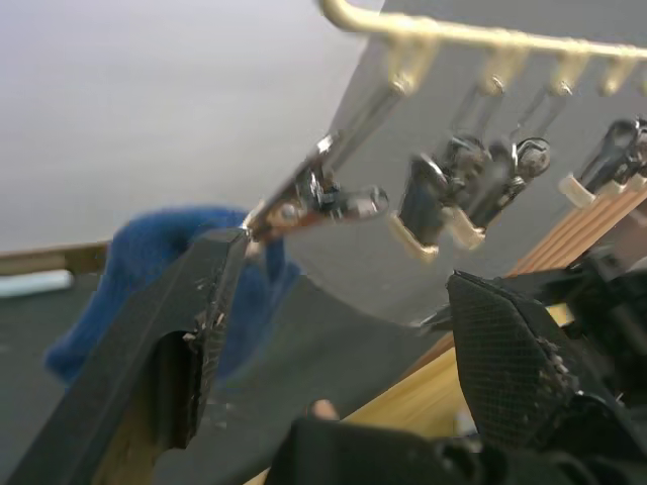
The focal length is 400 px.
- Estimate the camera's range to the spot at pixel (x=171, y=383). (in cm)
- 6.4cm
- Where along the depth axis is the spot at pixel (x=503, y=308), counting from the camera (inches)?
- 3.2in
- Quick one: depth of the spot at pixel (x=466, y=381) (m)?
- 0.087m
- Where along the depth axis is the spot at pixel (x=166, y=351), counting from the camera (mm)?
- 61mm
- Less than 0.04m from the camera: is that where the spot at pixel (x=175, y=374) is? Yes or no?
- no
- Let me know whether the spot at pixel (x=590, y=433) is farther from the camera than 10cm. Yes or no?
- no
